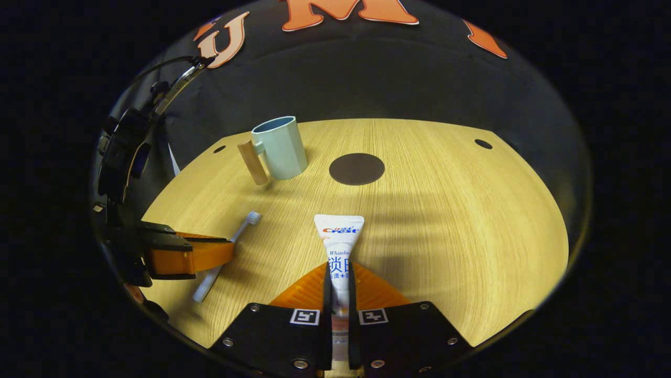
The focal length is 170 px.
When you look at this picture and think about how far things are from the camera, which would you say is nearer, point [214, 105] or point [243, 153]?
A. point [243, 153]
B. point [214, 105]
A
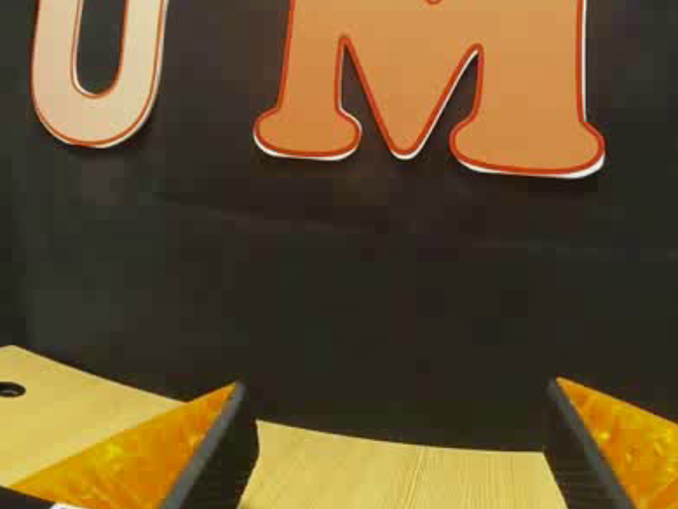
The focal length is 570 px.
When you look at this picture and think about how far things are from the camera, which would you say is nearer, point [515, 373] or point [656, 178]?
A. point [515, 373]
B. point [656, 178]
B
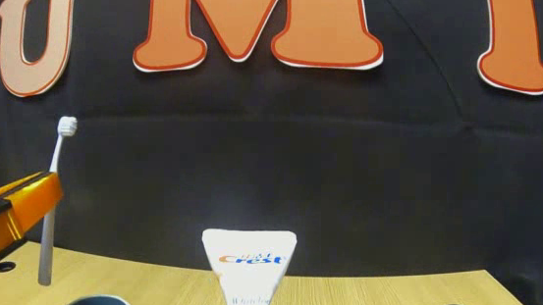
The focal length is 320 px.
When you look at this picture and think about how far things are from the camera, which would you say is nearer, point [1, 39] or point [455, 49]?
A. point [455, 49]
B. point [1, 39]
A
